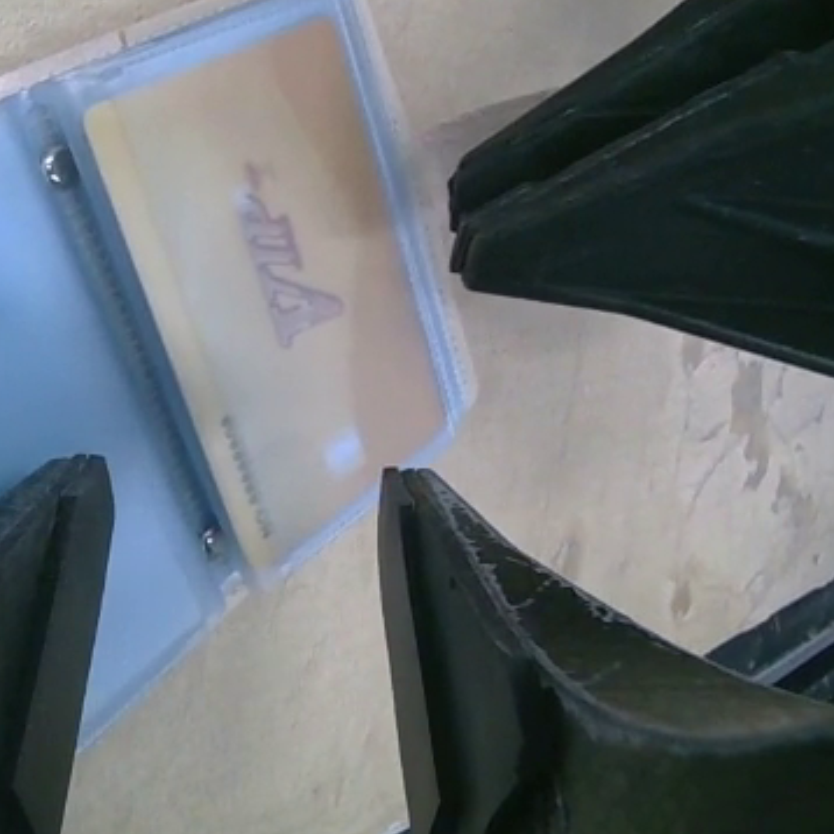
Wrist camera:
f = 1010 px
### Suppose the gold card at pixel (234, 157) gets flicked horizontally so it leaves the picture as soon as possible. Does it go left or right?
left

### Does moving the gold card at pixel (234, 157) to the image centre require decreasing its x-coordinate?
no

